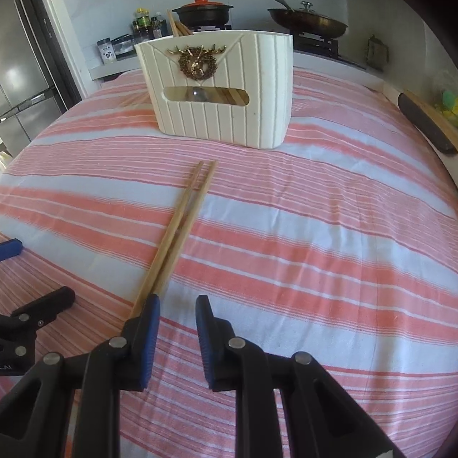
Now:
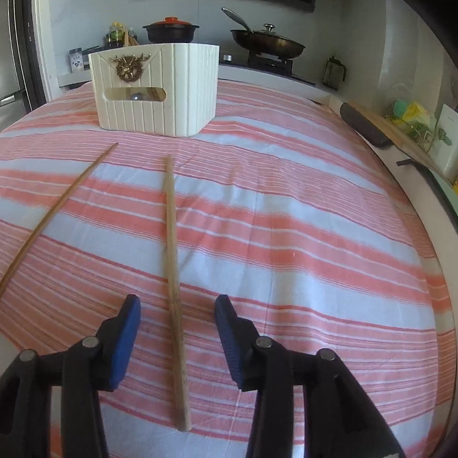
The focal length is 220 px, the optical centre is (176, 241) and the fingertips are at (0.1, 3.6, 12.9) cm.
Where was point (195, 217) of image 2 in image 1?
[310, 276]
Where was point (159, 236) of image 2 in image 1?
[276, 305]
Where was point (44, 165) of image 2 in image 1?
[102, 187]
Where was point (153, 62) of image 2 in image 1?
[230, 56]
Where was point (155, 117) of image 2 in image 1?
[234, 124]
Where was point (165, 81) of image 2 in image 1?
[247, 81]
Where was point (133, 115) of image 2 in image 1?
[204, 121]
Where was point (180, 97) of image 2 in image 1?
[268, 101]
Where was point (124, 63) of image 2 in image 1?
[189, 56]
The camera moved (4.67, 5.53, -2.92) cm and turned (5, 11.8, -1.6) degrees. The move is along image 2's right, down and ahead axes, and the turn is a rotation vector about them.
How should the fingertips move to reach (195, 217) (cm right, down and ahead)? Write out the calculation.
Same point in image 1: (310, 276)
Lens distortion: significant, but it mostly cancels in the depth
With the camera's turn undone = (310, 276) rotated by (-5, -11.8, 1.6) degrees = (255, 295)
Parallax in y = 295 - 217 = 78 px
Pixels from centre = 295 - 241 = 54 px
Depth = (focal length × move down - pixels from centre × move ahead) / parallax = (220 × 5.53 - 54 × (-2.92)) / 78 = (1216.6 - (-157.68)) / 78 = 1374.28 / 78 = 17.6 cm
Right of the camera = (x - centre x) × depth / focal length = (195 - 176) × 17.6 / 220 = 1.5 cm
Down from the camera = (y - centre y) × depth / focal length = (217 - 241) × 17.6 / 220 = -1.9 cm
Offset = (right, down, depth) - fingertips = (1.5, -1.9, 17.6) - (0.1, 3.6, 12.9) = (1.4, -5.5, 4.7) cm
Between the fingers? no
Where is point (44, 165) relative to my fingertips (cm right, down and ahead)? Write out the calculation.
Same point in image 1: (102, 187)
Lens distortion: too large to triangulate
Depth by eye ≈ 23.0 cm
Right of the camera ≈ -16.6 cm
Down from the camera ≈ -9.7 cm
Offset = (right, down, depth) - fingertips = (-16.6, -9.7, 23.0) - (0.1, 3.6, 12.9) = (-16.7, -13.3, 10.1) cm
Between the fingers? no
